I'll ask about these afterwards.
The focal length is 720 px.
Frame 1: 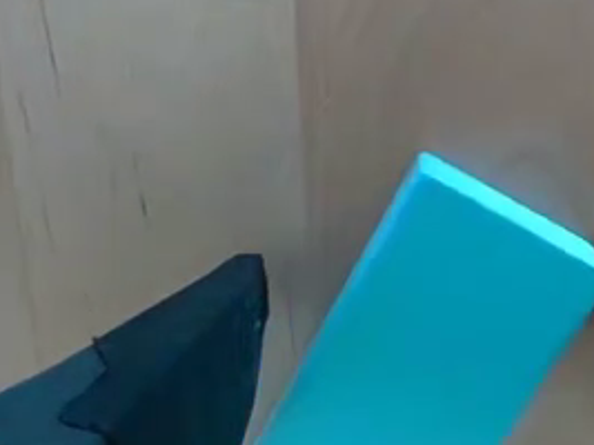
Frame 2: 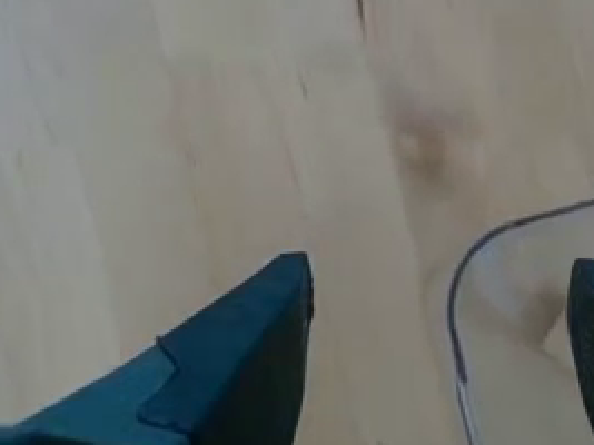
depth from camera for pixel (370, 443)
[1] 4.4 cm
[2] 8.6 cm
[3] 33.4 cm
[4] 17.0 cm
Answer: 3
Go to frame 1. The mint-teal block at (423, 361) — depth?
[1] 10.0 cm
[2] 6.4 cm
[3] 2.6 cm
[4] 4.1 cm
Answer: 1
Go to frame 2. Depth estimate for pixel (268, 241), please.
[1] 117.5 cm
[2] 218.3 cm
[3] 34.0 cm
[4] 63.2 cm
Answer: 3
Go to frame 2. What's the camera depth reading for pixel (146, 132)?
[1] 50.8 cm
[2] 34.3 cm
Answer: 2
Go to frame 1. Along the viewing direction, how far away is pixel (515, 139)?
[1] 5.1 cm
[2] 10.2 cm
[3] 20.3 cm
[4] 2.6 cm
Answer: 2
